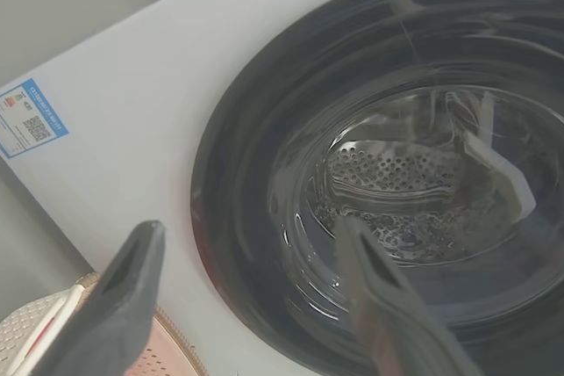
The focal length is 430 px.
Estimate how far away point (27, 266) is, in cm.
55.4
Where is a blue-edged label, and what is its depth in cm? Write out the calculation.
Location: (17, 118)
Edges: (4, 94), (34, 147)
Apparent span = √((34 − 4)² + (147 − 94)²) = 61 px
Actual span ≈ 6.7 cm
Depth = focal length × actual span / apparent span = 430 × 6.7 / 61 = 47.2 cm
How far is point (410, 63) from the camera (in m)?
0.34
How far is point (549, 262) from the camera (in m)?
0.43
